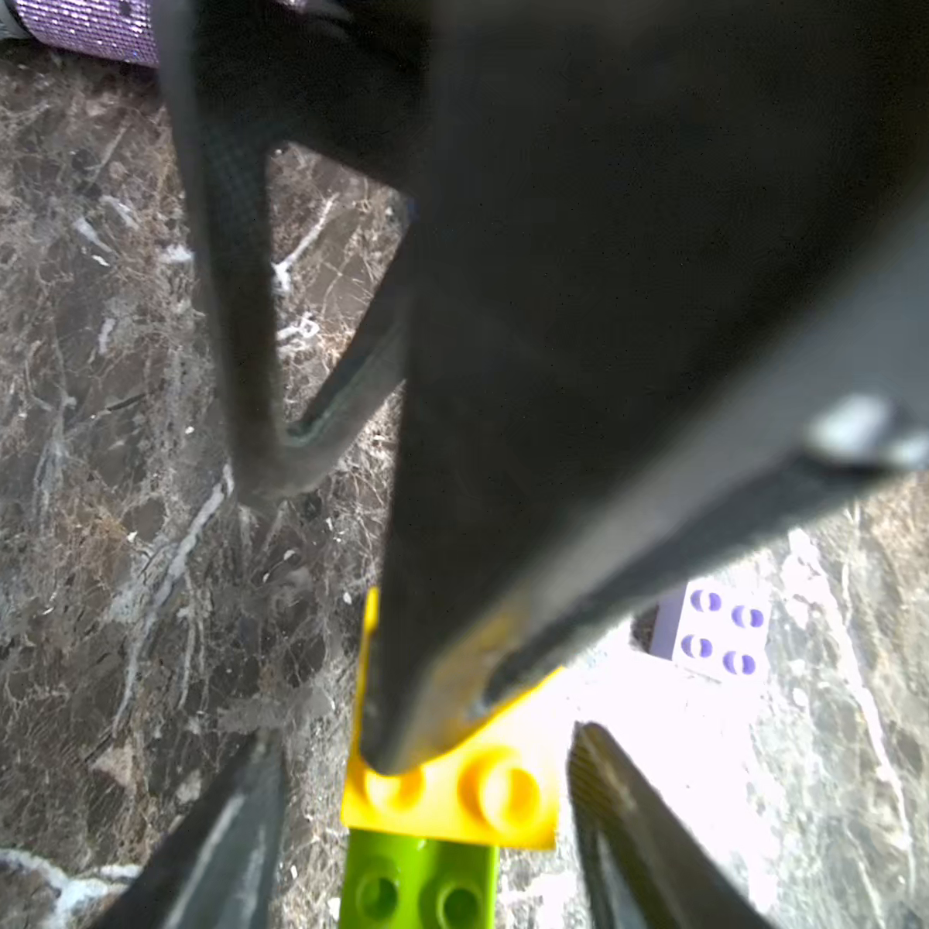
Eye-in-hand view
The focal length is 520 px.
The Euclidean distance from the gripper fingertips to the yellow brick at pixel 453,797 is 2.1 centimetres.
